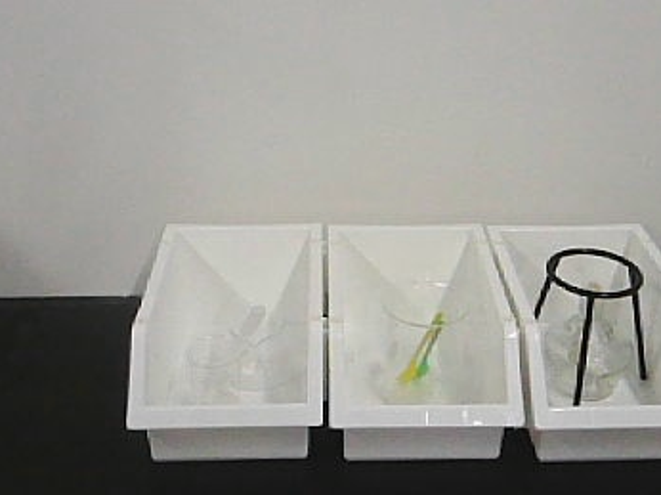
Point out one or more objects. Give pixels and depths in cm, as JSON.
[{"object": "black wire tripod stand", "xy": [553, 281], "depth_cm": 92.7}, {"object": "glass flask in right bin", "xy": [610, 379], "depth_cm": 86.5}, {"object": "yellow green dropper", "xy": [417, 369], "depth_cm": 86.0}, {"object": "glass beaker in middle bin", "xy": [417, 325], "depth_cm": 94.1}, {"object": "glassware in left bin", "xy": [235, 367], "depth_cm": 88.0}]
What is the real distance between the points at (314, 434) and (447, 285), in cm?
24.1
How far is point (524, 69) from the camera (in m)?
0.93
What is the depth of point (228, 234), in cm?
92.3
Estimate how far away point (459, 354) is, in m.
0.89
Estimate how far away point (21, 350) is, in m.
0.93
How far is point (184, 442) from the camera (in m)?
0.77
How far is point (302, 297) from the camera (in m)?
0.95
